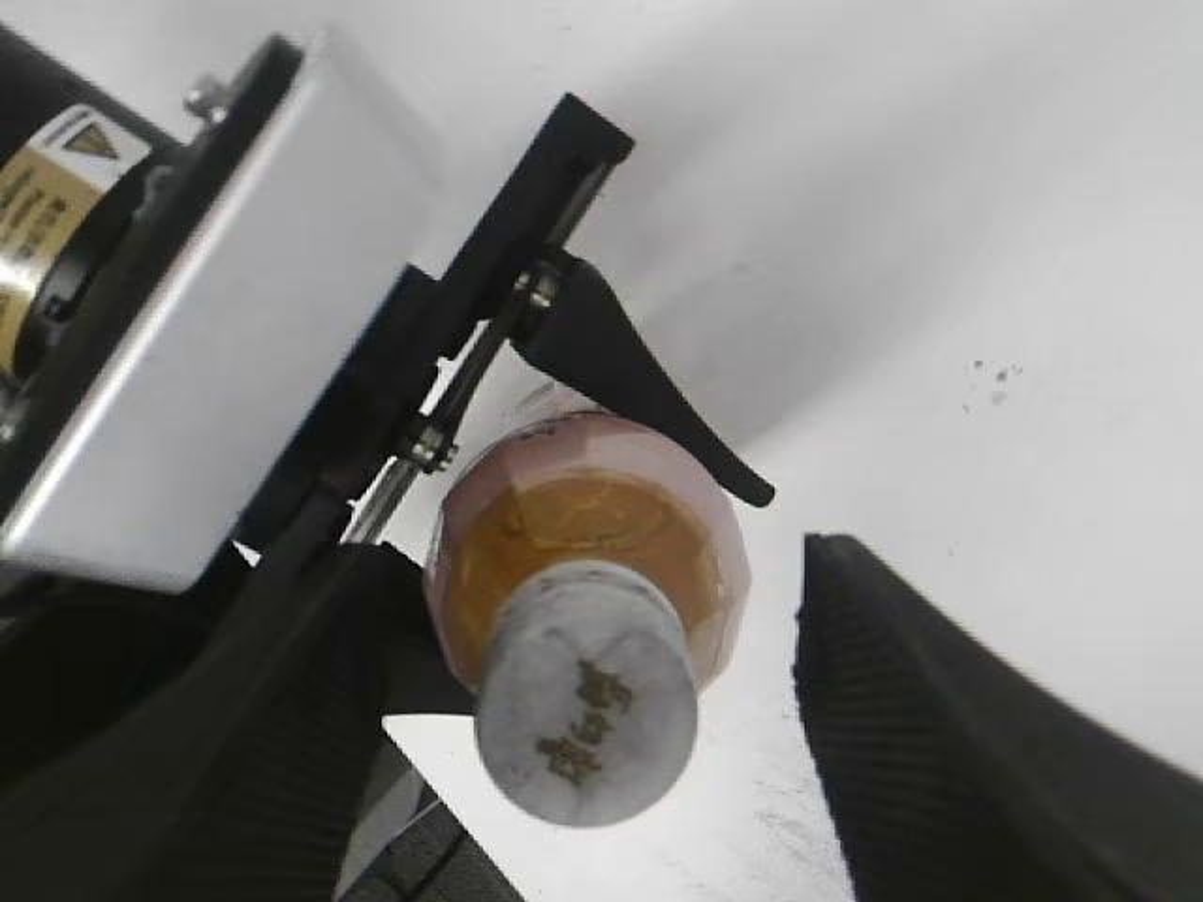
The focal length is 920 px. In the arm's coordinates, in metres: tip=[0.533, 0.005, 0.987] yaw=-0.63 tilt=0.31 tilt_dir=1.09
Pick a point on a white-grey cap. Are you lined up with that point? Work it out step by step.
White-grey cap: at (587, 709)
Going straight down, the gripper lands at: (597, 609)
Offset right in the picture: about -0.001 m
Offset up in the picture: about -0.011 m
Picture right, in the arm's axes = (cos(yaw), sin(yaw)) = (cos(-0.63), sin(-0.63)) = (0.808, -0.589)
Picture up, in the arm's axes = (-sin(yaw), cos(yaw)) = (0.589, 0.808)
Move = offset right * picture right + offset up * picture up = -0.001 * (0.808, -0.589) + (-0.011) * (0.589, 0.808) = (-0.007, -0.008) m
Goal = tip + move = (0.533, 0.005) + (-0.007, -0.008) = (0.526, -0.003) m
Distance to move = sqrt((-0.007)^2 + (-0.008)^2) = 0.011 m
Lined up (within 0.02 m)? 0.011 < 0.02, so yes
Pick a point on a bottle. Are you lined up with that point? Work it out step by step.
Bottle: at (587, 572)
Going straight down, the gripper lands at: (597, 609)
Offset right in the picture: about -0.002 m
Offset up in the picture: about 0.002 m
Picture right, in the arm's axes = (cos(yaw), sin(yaw)) = (cos(-0.63), sin(-0.63)) = (0.808, -0.589)
Picture up, in the arm's axes = (-sin(yaw), cos(yaw)) = (0.589, 0.808)
Move = offset right * picture right + offset up * picture up = -0.002 * (0.808, -0.589) + 0.002 * (0.589, 0.808) = (0.000, 0.003) m
Goal = tip + move = (0.533, 0.005) + (0.000, 0.003) = (0.533, 0.008) m
Distance to move = sqrt(0.000^2 + 0.003^2) = 0.003 m
Lined up (within 0.02 m)? 0.003 < 0.02, so yes
